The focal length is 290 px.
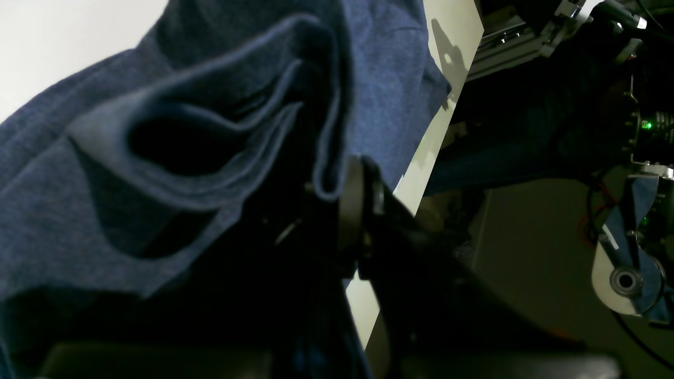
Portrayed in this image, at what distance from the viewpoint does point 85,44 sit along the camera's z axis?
137 millimetres

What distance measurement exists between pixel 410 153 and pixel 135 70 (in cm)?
23.5

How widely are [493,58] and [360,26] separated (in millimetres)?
694

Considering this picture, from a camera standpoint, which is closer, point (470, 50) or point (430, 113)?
point (430, 113)

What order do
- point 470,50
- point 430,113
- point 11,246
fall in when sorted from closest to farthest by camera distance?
point 11,246 < point 430,113 < point 470,50

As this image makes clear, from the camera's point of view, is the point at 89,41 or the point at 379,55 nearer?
the point at 89,41

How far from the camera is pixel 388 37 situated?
0.832 feet

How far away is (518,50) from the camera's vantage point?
0.739m

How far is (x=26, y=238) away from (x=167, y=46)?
0.109 metres

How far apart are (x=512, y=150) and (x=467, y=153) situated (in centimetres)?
10.9

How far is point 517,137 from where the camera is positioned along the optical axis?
0.698 meters

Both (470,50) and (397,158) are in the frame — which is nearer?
(397,158)

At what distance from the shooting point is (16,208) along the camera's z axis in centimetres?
11.4

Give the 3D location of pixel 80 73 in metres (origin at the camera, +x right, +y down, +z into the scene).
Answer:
(-0.123, -0.056, 0.132)

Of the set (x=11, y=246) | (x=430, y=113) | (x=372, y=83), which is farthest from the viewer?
(x=430, y=113)

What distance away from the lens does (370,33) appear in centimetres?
24.8

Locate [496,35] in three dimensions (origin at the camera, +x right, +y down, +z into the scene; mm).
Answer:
(403, -413, 744)

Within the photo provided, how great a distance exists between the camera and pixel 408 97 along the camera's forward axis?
0.868ft

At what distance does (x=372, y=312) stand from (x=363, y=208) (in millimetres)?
184

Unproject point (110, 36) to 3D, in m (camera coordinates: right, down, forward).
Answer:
(-0.118, -0.080, 0.143)

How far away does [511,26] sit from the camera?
72.1 centimetres

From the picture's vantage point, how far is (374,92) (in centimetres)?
23.6

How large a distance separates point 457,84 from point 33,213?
1.513 feet
